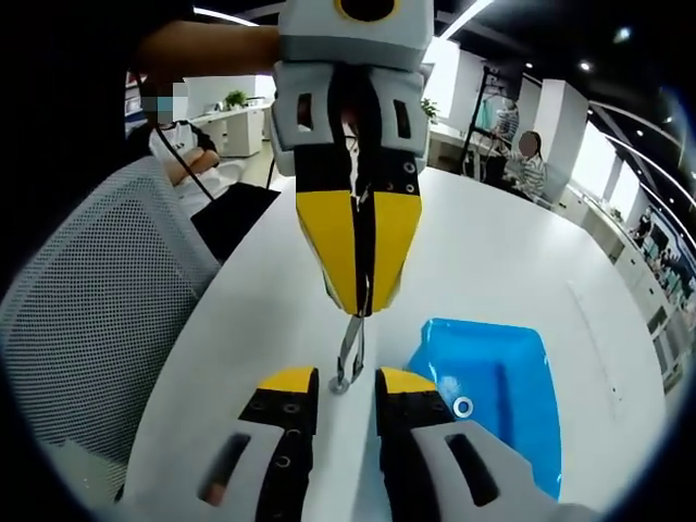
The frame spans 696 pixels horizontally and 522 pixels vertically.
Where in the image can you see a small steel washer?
(338,383)

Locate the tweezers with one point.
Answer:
(352,346)

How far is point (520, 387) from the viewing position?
144mm

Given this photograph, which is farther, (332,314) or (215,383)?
(332,314)

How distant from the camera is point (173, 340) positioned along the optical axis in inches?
7.28

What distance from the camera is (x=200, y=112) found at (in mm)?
2578

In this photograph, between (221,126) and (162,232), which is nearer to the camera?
(162,232)

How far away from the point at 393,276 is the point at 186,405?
0.612 feet

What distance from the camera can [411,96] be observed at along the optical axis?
0.094m

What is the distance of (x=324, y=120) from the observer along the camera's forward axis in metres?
0.085

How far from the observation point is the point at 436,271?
279mm

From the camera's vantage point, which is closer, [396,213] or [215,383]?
[396,213]

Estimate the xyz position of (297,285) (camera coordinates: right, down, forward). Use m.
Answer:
(-0.055, 0.021, 0.237)

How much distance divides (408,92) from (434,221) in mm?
306

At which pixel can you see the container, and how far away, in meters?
(510, 381), 0.159 meters

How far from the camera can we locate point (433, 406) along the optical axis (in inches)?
2.72

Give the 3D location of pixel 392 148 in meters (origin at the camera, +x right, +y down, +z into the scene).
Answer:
(0.018, -0.050, 0.089)

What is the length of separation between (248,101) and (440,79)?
324.8 cm

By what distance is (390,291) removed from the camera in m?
0.087

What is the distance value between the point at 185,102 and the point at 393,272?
4322 millimetres
